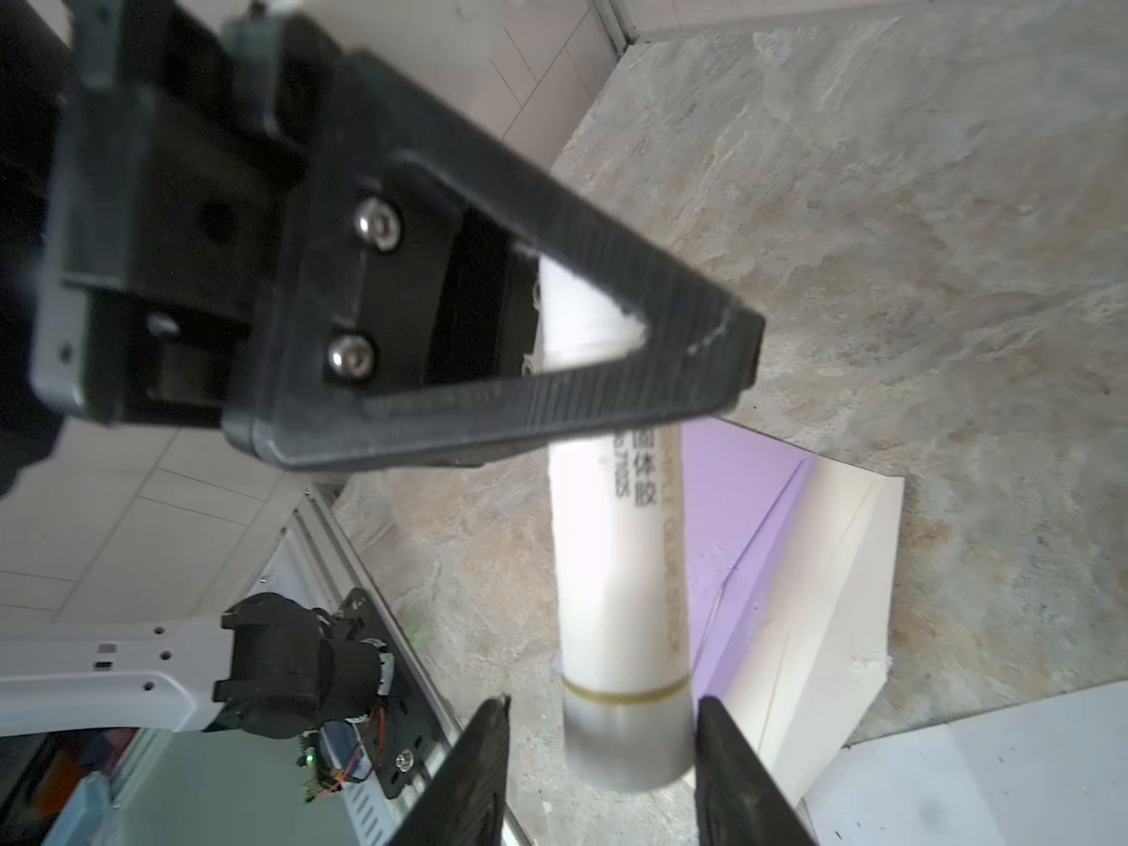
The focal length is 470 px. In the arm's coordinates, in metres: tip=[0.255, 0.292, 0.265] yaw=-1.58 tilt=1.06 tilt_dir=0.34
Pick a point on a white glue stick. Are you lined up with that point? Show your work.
White glue stick: pixel (618, 586)
Spot straight below the gripper: (584, 727)
Offset right in the picture ≈ 0.017 m
Offset up in the picture ≈ 0.020 m
Picture right, in the arm's axes = (cos(yaw), sin(yaw)) = (cos(-1.58), sin(-1.58)) = (-0.009, -1.000)
Picture up, in the arm's axes = (-sin(yaw), cos(yaw)) = (1.000, -0.009)
Move = offset right × picture right + offset up × picture up = 0.017 × (-0.009, -1.000) + 0.020 × (1.000, -0.009) = (0.020, -0.017) m
Goal = tip + move = (0.255, 0.292) + (0.020, -0.017) = (0.275, 0.275) m
Length of the move = √(0.020² + (-0.017)²) = 0.026 m
Lined up (within 0.02 m)? 0.026 ≥ 0.02, so no
